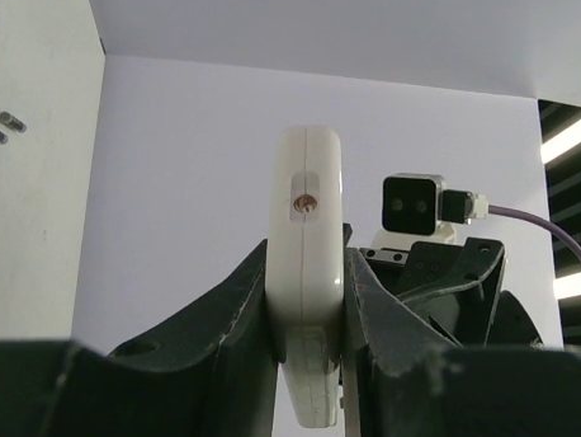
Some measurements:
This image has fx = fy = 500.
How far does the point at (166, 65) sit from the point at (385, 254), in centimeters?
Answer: about 76.5cm
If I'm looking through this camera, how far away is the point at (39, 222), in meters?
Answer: about 0.600m
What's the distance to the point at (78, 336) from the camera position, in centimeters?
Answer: about 79.3cm
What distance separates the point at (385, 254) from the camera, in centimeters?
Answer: about 33.6cm
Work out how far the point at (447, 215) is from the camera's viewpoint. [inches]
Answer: about 13.5in
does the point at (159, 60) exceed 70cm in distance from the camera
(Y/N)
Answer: Y
